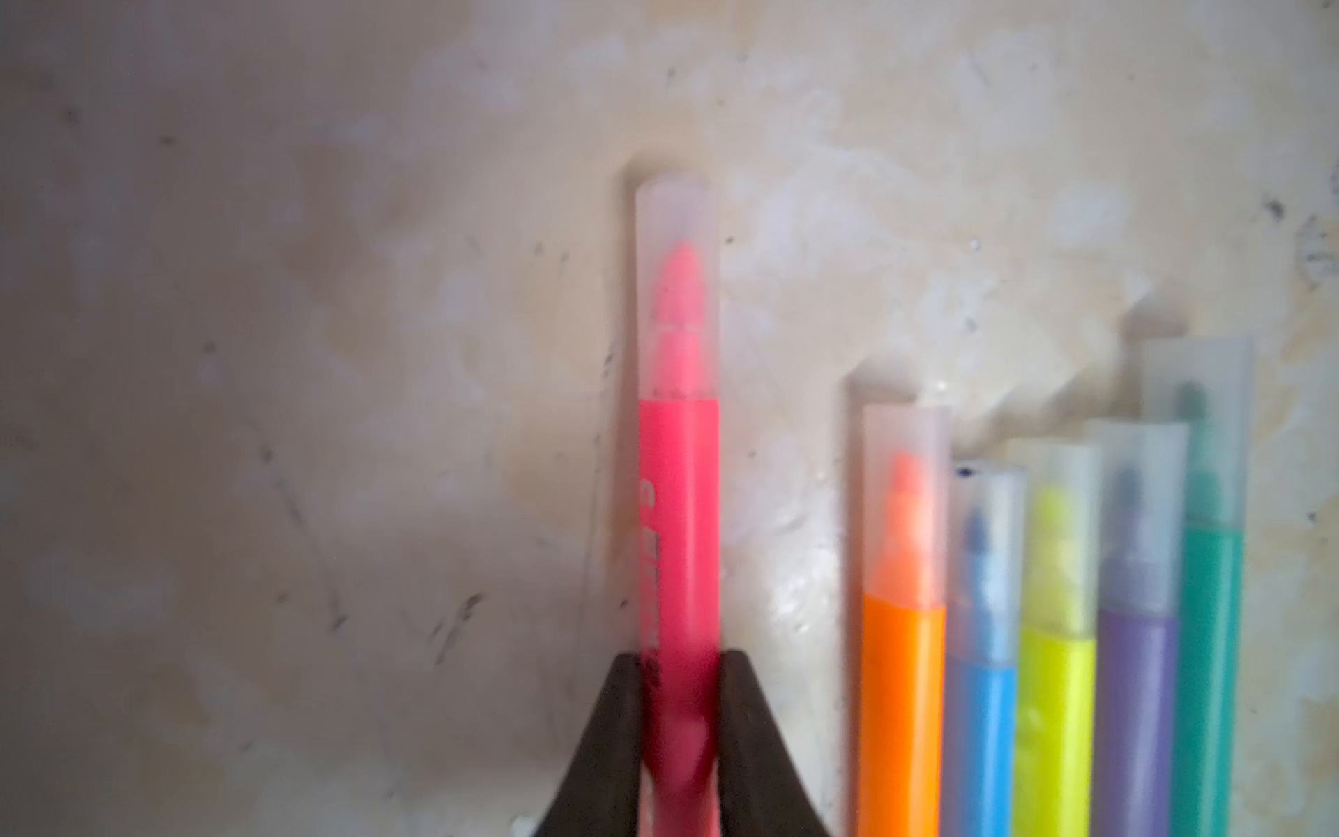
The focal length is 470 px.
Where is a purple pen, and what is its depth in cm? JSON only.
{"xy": [1141, 448], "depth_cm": 9.3}
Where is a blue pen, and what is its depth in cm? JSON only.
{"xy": [987, 501], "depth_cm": 9.3}
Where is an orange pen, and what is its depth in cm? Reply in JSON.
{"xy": [904, 431], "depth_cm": 9.2}
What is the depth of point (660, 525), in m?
0.083
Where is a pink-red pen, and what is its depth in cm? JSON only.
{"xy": [685, 707], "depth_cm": 8.4}
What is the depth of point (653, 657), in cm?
8.6
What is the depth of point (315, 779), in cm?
9.5
